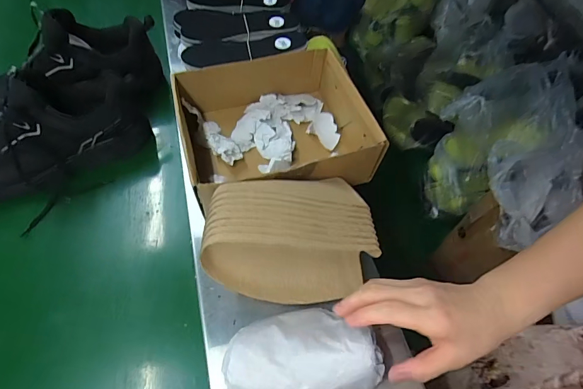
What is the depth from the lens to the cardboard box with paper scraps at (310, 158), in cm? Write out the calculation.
Edges: (182, 146), (372, 113)
Actual size across the view ≈ 29.6 cm
Size in pixels = √((372 − 182)² + (146 − 113)²) = 193 px
Focal length ≈ 370 px
Distance = focal length × actual size / size in pixels = 370 × 29.6 / 193 = 56.7 cm
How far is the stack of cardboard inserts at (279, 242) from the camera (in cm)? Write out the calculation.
Edges: (200, 250), (380, 250)
Actual size across the view ≈ 22.1 cm
Size in pixels = 380 − 200 = 180 px
Distance = focal length × actual size / size in pixels = 370 × 22.1 / 180 = 45.4 cm
